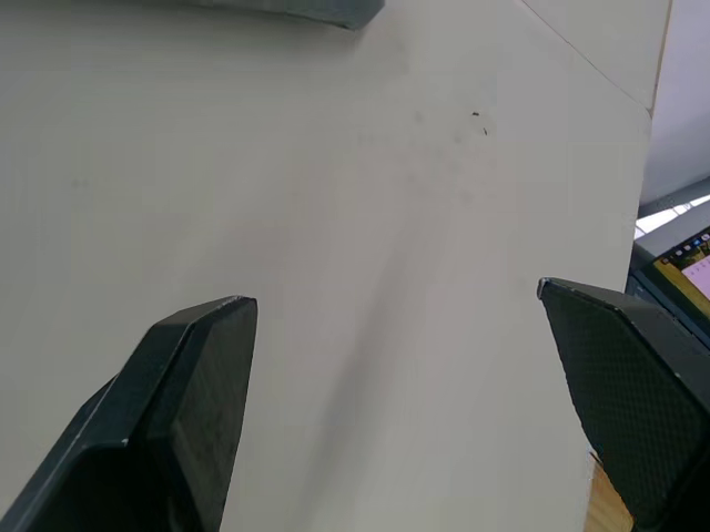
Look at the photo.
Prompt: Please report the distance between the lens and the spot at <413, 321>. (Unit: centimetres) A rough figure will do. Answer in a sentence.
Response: The distance between the lens and the spot at <413, 321> is 17 cm.

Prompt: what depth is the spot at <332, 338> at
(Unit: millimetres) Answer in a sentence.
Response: From where the picture was taken, the spot at <332, 338> is about 156 mm away.

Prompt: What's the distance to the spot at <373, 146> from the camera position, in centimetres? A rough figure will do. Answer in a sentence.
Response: From where the picture was taken, the spot at <373, 146> is about 19 cm away.

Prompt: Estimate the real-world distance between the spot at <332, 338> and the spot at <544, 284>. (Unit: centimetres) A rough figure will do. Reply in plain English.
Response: Straight-line distance, the spot at <332, 338> to the spot at <544, 284>: 8 cm.

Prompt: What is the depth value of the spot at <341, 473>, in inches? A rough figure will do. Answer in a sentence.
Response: Relative to the camera, the spot at <341, 473> sits at a depth of 6 in.

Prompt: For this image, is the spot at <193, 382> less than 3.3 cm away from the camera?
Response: no

